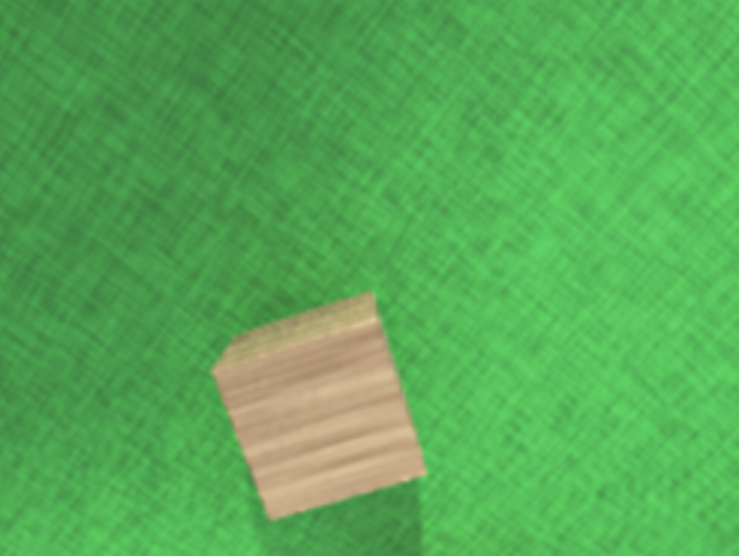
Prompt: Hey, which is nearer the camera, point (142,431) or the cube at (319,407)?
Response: The cube at (319,407).

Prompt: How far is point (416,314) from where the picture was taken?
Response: 29.8 cm.

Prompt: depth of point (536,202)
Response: 29.3 cm.

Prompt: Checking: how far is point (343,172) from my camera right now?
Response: 28.9 cm.

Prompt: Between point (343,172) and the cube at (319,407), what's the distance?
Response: 9.6 cm.

